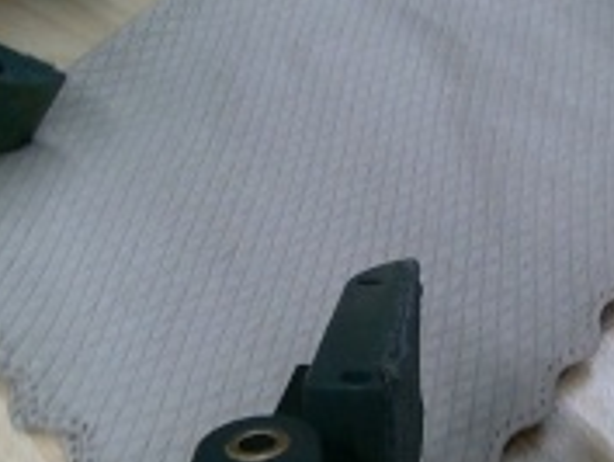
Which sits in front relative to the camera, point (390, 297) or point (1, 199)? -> point (390, 297)
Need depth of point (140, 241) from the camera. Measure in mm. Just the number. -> 150
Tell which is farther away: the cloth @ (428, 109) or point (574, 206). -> cloth @ (428, 109)
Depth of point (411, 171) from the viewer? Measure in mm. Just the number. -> 148
